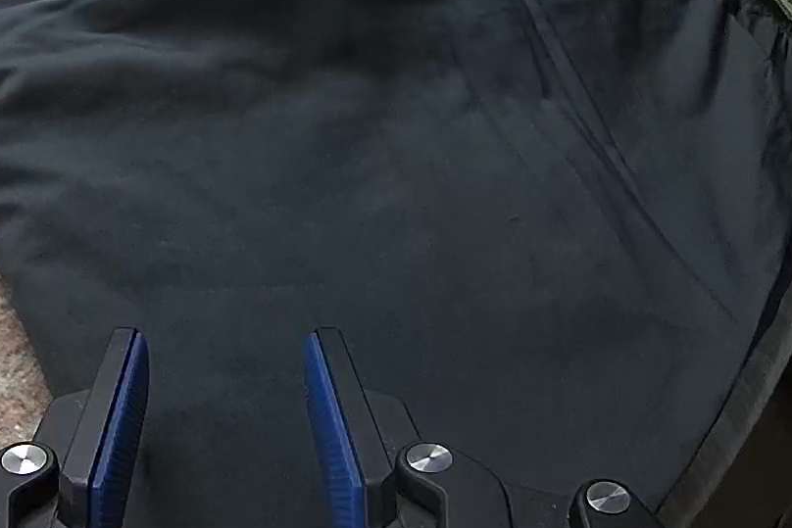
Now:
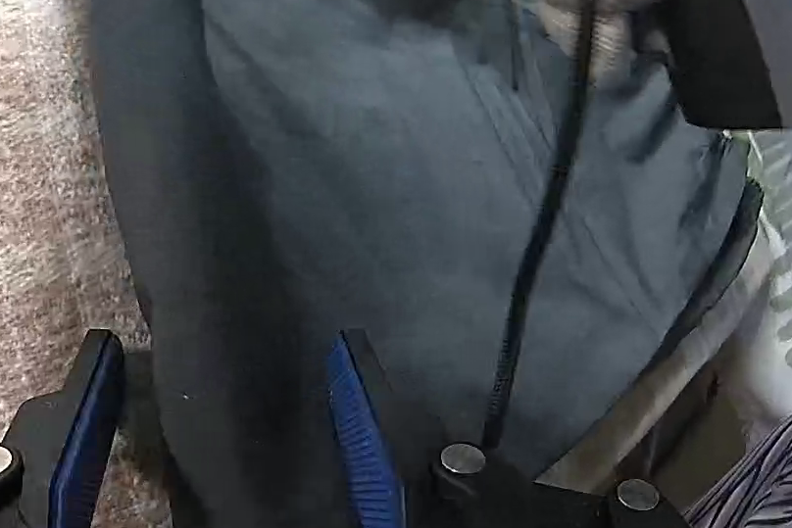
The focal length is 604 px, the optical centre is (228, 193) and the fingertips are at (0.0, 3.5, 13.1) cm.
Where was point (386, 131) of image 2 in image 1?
[407, 236]
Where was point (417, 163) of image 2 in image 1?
[447, 267]
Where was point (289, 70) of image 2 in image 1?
[286, 208]
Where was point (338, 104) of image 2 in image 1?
[345, 223]
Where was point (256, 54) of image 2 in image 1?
[245, 208]
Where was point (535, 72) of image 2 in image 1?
[564, 61]
